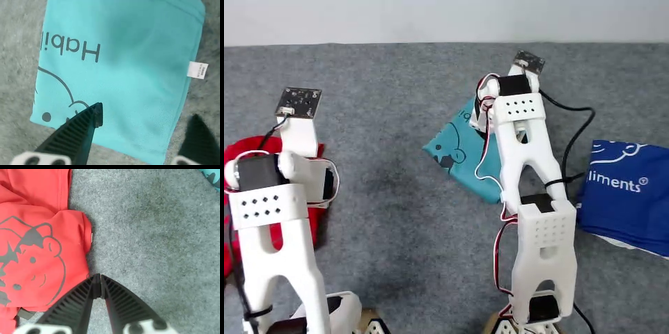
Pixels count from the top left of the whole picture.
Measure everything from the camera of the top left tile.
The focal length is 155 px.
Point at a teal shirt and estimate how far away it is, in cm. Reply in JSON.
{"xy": [130, 68], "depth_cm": 16.5}
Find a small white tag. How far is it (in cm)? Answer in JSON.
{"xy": [197, 69], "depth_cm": 15.9}
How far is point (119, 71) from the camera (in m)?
0.168
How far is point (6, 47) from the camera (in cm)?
18.1
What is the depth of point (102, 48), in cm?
16.4
